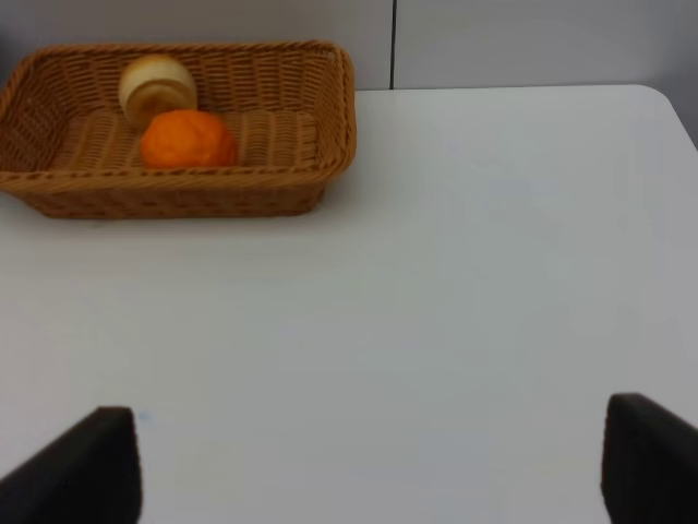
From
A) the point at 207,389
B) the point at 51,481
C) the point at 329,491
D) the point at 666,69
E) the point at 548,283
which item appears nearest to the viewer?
the point at 51,481

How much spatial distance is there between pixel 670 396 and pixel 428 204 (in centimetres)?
23.2

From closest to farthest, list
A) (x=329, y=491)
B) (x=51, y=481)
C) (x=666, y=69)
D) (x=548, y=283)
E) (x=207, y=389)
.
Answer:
(x=51, y=481)
(x=329, y=491)
(x=207, y=389)
(x=548, y=283)
(x=666, y=69)

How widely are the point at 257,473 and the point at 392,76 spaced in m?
0.419

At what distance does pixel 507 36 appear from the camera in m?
0.626

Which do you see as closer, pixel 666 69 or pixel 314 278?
pixel 314 278

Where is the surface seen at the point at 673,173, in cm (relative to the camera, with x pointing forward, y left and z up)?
(57.6, -28.3, 8.1)

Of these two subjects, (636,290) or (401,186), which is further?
(401,186)

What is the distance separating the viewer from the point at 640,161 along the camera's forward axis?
58.8 cm

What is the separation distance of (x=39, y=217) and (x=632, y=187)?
1.635 feet

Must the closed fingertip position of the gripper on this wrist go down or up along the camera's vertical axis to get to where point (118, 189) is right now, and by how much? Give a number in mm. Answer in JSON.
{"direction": "up", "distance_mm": 87}

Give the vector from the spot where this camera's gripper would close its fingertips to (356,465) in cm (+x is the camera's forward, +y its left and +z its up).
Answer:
(27.9, -0.1, -9.0)

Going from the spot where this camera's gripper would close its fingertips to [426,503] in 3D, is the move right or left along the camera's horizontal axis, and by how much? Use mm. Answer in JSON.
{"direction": "right", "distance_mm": 42}

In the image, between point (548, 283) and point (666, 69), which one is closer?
point (548, 283)

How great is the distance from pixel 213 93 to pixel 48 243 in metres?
0.208

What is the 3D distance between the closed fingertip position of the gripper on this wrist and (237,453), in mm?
306

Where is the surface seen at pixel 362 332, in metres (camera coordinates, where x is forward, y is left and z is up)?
(0.465, -0.011, -0.047)

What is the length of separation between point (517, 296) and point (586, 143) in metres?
0.204

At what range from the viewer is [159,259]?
0.517 meters

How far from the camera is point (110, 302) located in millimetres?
488

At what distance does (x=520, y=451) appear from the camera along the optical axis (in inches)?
15.87

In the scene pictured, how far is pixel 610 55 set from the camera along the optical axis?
64.3 centimetres

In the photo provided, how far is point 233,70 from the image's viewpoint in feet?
2.017

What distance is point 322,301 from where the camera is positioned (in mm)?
485

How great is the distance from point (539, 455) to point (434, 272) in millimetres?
158

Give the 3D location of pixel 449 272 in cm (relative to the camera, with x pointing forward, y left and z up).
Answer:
(50.3, -7.9, -0.5)

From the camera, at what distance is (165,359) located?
453 mm
